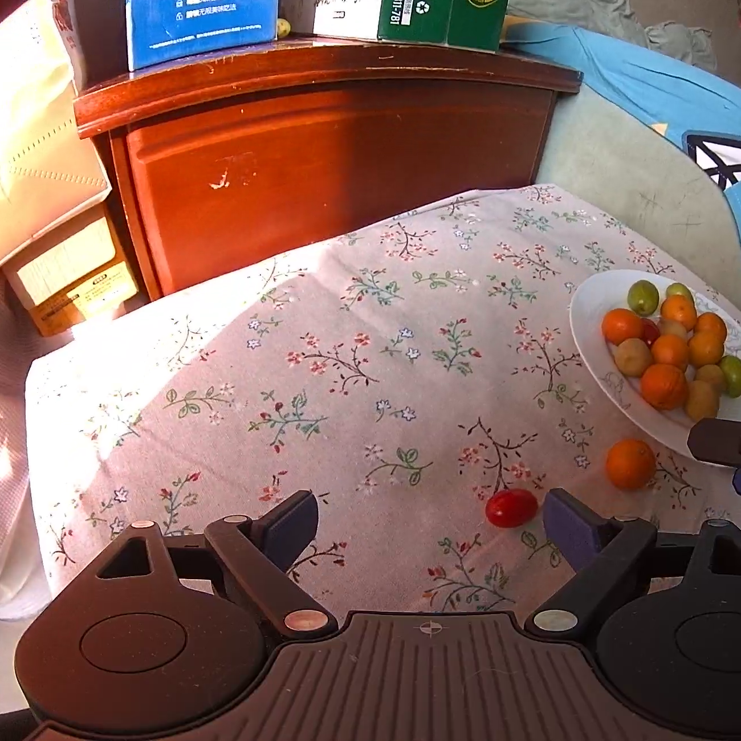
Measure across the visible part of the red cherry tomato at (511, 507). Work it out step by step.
Real span ≈ 1.9 cm
Endpoints: (508, 489), (515, 527)
Apparent span = √((515 − 508)² + (527 − 489)²) = 39 px
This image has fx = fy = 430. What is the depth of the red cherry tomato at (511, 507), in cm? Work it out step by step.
Distance from the camera = focal length × real span / apparent span = 430 × 1.9 / 39 = 20.9 cm
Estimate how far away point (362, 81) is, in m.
0.260
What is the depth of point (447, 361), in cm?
27.1
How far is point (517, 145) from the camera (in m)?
0.420
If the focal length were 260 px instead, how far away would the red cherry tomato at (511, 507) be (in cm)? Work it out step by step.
Distance from the camera = focal length × real span / apparent span = 260 × 1.9 / 39 = 12.7 cm
